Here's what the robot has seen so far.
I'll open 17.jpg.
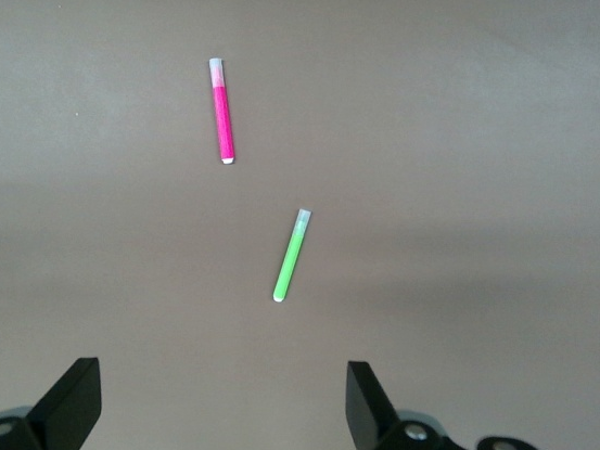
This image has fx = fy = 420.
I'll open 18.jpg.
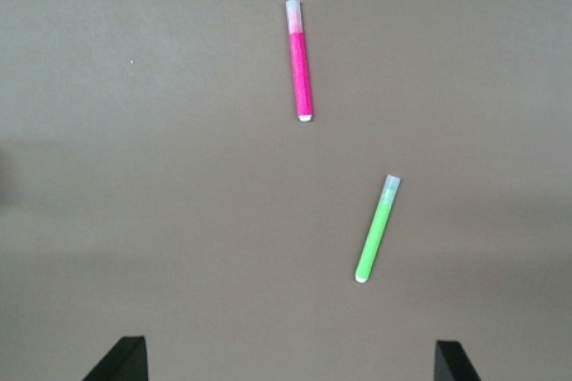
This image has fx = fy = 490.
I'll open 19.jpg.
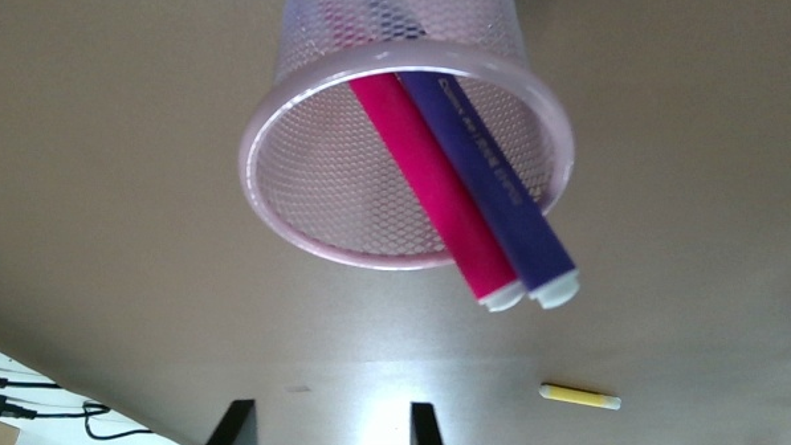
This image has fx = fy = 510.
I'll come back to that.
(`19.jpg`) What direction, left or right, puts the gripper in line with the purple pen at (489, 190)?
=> Right, I think.
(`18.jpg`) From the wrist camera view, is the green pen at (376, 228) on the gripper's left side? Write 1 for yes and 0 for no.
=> 0
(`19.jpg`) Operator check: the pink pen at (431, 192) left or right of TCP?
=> Going by the photo, right.
